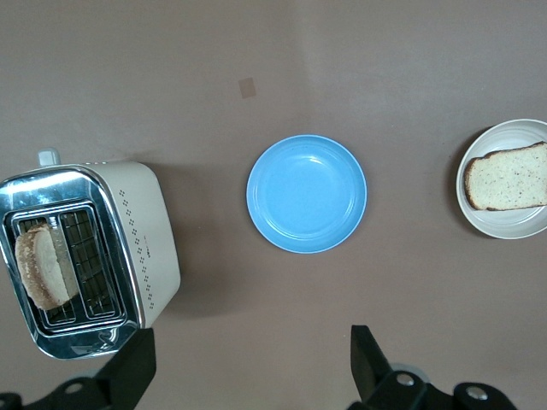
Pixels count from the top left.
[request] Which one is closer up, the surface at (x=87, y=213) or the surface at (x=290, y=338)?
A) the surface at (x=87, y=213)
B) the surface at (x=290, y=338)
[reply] A)
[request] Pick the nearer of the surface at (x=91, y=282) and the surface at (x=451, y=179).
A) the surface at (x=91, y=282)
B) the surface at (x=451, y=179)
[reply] A)
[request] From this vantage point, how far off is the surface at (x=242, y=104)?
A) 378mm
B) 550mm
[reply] B)
